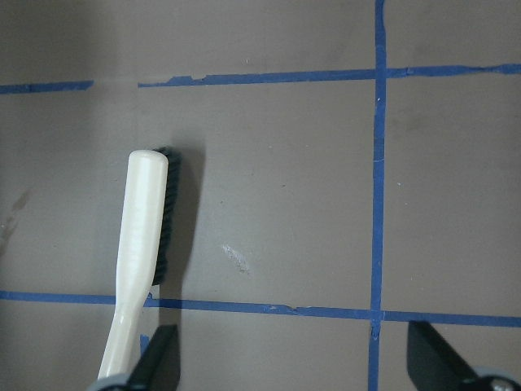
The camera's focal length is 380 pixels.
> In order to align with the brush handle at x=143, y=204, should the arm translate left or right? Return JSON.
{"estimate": "left"}
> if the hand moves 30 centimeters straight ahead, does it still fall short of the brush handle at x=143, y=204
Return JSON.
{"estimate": false}
